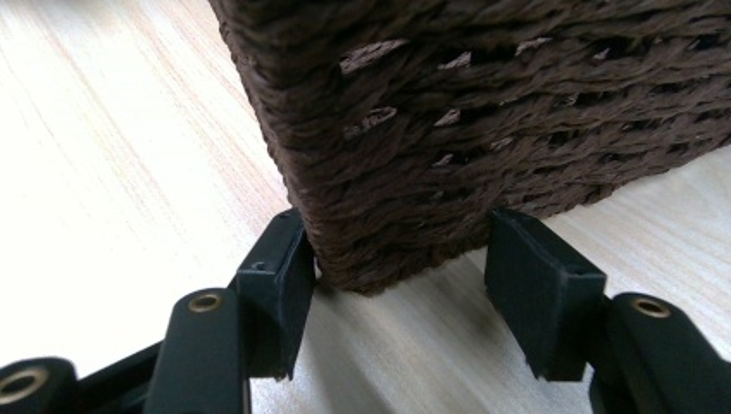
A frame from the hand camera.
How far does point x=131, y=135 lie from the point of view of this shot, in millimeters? Looks like 142 millimeters.
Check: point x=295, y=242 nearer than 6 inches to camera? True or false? True
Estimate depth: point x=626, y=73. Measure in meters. 0.066 meters or so.
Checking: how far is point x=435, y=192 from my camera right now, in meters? 0.074 meters from the camera.
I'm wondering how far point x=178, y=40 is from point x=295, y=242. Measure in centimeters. I get 14.5 centimeters.
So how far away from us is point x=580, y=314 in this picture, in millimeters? 65 millimeters or so.
